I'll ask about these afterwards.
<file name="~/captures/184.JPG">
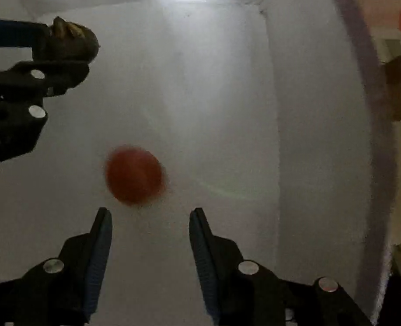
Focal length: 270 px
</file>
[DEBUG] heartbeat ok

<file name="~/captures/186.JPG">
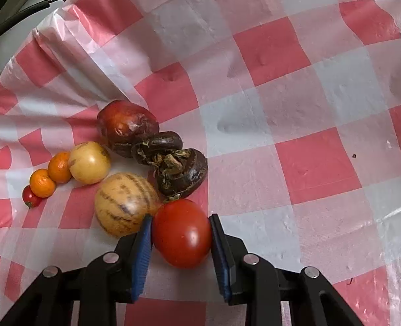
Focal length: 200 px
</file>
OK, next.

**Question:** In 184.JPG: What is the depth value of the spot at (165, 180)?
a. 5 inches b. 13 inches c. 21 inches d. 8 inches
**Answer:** d. 8 inches

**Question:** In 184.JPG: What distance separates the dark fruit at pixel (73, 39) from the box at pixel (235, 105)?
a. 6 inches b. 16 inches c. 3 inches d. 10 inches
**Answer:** a. 6 inches

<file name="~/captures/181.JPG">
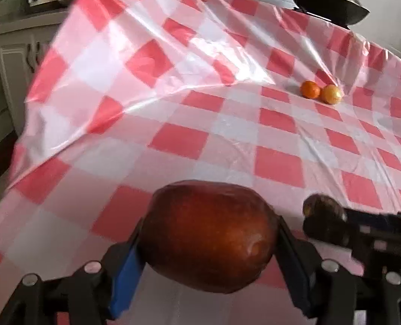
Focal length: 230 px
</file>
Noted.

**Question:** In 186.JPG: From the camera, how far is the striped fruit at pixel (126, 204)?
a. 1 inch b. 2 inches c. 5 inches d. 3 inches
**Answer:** c. 5 inches

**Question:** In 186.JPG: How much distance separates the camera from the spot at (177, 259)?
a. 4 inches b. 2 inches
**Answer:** a. 4 inches

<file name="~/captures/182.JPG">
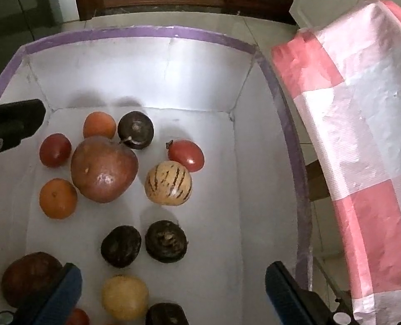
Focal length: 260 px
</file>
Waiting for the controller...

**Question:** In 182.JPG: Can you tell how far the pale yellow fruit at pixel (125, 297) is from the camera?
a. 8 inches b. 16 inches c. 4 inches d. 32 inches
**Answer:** a. 8 inches

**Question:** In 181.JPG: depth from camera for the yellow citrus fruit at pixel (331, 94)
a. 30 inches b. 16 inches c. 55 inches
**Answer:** b. 16 inches

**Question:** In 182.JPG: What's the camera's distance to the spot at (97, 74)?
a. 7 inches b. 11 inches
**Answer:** b. 11 inches

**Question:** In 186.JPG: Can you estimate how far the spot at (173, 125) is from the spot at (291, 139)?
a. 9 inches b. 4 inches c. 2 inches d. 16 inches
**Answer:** b. 4 inches

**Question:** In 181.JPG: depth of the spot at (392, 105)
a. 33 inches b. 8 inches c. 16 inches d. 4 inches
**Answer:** c. 16 inches

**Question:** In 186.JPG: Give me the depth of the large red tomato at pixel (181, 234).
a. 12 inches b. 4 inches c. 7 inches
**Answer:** b. 4 inches

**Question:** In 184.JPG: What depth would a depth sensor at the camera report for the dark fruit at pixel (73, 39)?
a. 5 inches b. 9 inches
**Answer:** a. 5 inches

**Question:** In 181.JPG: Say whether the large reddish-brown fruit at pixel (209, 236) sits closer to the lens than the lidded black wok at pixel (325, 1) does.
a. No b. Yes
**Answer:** b. Yes

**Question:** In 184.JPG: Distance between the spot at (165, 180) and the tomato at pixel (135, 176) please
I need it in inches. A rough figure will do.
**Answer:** 1 inch.

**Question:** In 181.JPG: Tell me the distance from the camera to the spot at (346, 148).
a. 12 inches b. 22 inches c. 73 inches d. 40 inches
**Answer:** a. 12 inches

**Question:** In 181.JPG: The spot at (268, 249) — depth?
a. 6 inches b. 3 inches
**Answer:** b. 3 inches

